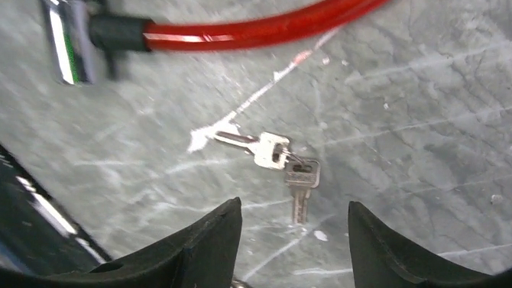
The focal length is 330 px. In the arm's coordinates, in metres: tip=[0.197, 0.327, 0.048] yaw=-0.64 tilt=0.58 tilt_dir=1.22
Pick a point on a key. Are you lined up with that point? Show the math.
Key: at (267, 147)
Going straight down, the gripper lands at: (307, 180)
Offset right in the picture ≈ -0.022 m
Offset up in the picture ≈ 0.019 m
Picture right, in the arm's axes = (cos(yaw), sin(yaw)) = (cos(-0.64), sin(-0.64)) = (0.802, -0.597)
Picture up, in the arm's axes = (-sin(yaw), cos(yaw)) = (0.597, 0.802)
Move = offset right * picture right + offset up * picture up = -0.022 * (0.802, -0.597) + 0.019 * (0.597, 0.802) = (-0.006, 0.028) m
Target = tip + move = (0.197, 0.327) + (-0.006, 0.028) = (0.191, 0.355) m
Distance to move = sqrt((-0.006)^2 + 0.028^2) = 0.029 m
Lined up (within 0.02 m)? 0.029 >= 0.02, so no
